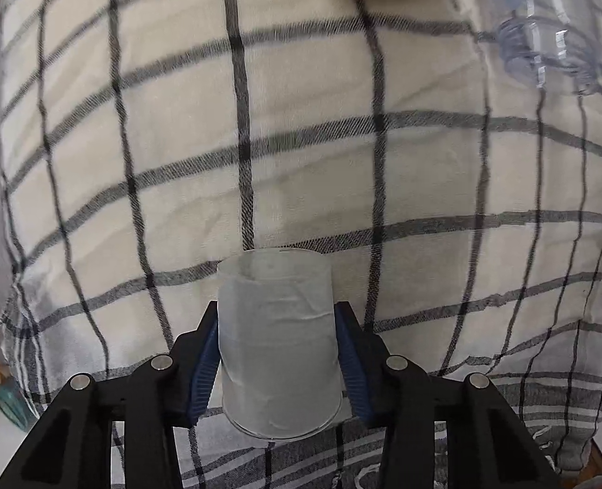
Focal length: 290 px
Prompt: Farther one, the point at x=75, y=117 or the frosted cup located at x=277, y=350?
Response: the point at x=75, y=117

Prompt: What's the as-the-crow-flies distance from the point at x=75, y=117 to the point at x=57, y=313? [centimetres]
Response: ~14.6 cm

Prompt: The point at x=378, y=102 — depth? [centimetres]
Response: ~12.4 cm

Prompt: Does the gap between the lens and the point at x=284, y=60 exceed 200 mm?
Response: no

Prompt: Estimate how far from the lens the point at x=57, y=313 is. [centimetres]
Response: ~15.6 cm

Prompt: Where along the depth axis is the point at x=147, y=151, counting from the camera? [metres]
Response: ~0.127 m

